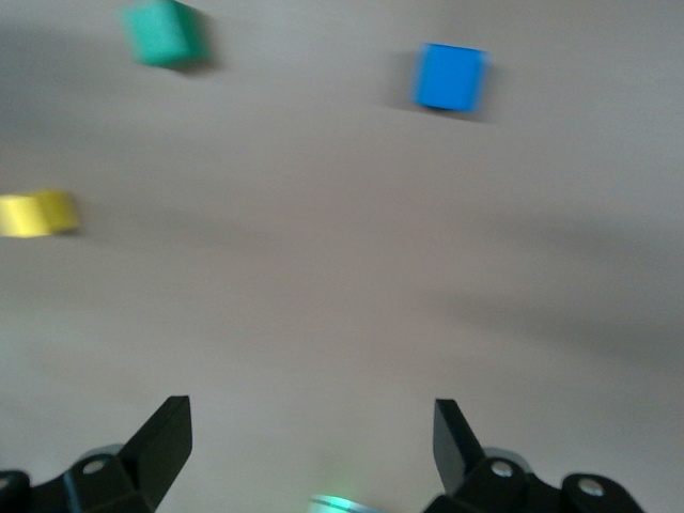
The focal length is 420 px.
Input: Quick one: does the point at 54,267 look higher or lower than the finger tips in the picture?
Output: Higher
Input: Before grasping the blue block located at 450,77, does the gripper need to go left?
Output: No
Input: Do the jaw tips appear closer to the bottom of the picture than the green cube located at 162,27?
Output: Yes
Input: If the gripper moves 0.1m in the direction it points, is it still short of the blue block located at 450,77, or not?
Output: Yes
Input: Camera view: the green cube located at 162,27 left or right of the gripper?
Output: Left
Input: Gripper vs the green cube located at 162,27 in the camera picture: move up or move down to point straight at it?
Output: Up
